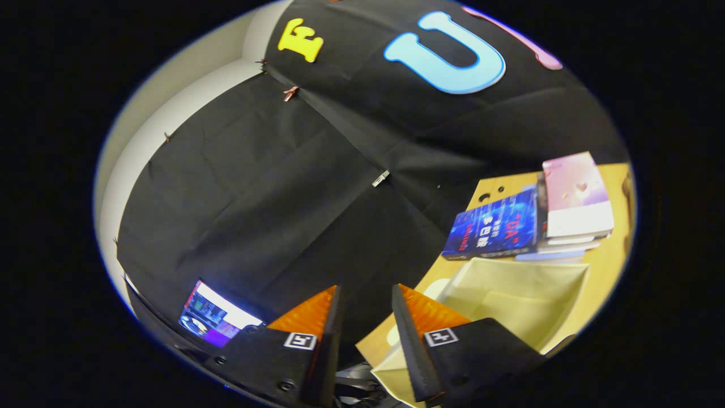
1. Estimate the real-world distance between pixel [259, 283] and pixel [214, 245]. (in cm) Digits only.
29.0
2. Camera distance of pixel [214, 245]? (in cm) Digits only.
61.4
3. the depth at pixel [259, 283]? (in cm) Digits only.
65.9
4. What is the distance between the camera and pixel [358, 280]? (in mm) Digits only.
811
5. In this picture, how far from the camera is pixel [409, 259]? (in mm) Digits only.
903
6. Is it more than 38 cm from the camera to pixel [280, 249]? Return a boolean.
True
